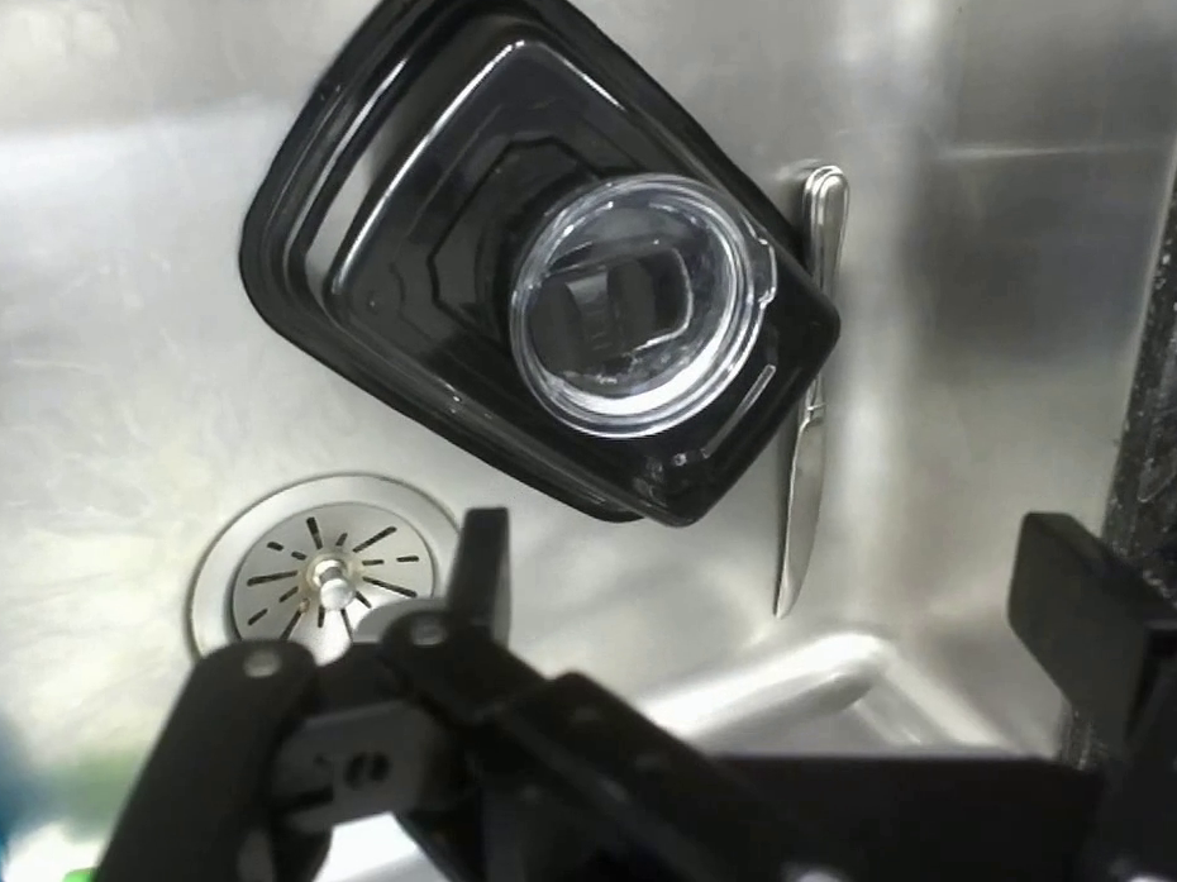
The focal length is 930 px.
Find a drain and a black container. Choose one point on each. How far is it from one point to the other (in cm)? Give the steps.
Drain: at (334, 551), depth ≈ 36.8 cm
Black container: at (486, 108), depth ≈ 26.9 cm
Difference in the image plane ≈ 15.9 cm
Depth difference = 36.8 − 26.9 = 9.9 cm
Distance = √(difference in the image plane² + depth difference²) = √(15.9² + 9.9²) = 18.7 cm
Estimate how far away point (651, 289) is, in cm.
31.4
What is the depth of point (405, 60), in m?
0.277
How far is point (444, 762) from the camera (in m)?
0.116
